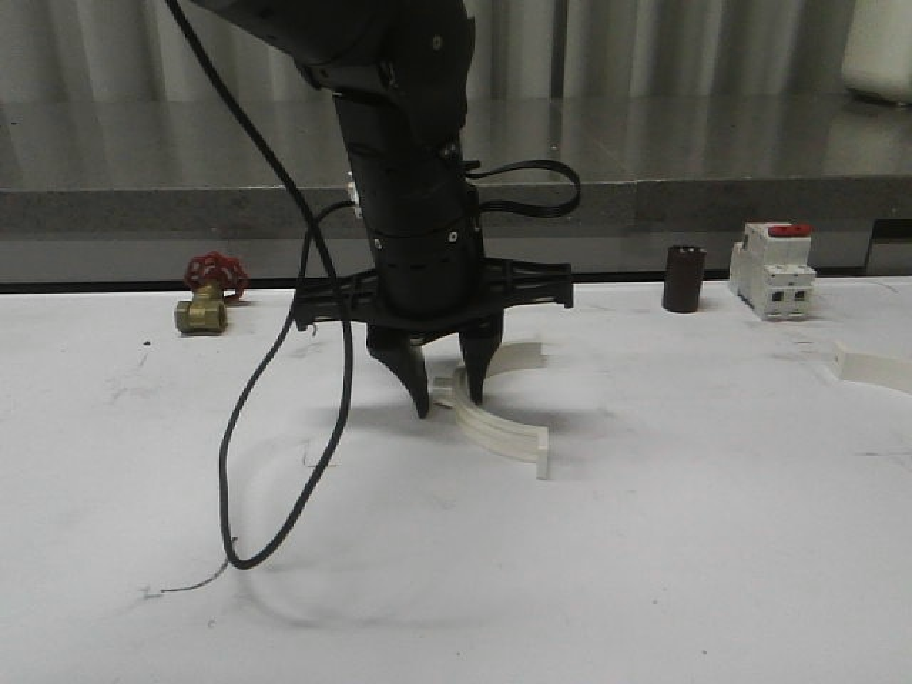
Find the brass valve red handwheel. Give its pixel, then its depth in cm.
(218, 278), 59.9 cm
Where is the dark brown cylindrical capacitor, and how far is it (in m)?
(686, 264), 0.574 m
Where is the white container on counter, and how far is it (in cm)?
(877, 61), 101.5 cm
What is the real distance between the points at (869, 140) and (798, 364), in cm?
72.0
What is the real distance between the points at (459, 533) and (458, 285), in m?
0.129
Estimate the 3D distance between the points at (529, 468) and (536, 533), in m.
0.055
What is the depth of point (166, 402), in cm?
47.2
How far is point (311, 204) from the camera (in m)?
0.618
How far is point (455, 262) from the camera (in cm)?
37.0
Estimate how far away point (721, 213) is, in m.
0.628
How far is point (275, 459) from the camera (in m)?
0.410
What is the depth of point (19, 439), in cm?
43.2
